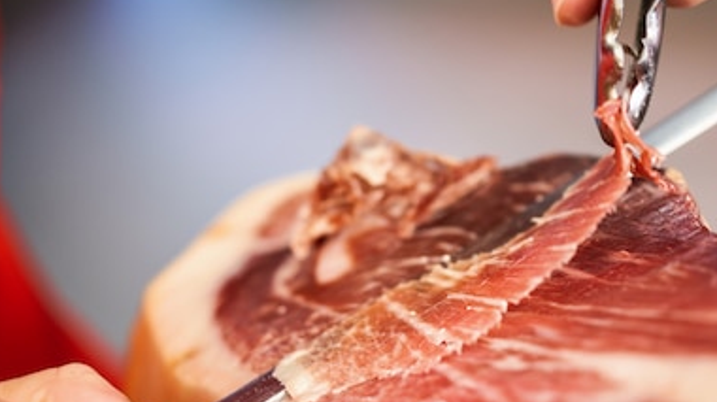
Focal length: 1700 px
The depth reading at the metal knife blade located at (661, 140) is 48 centimetres.
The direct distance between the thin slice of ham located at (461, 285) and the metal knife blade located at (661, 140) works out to 7 centimetres.
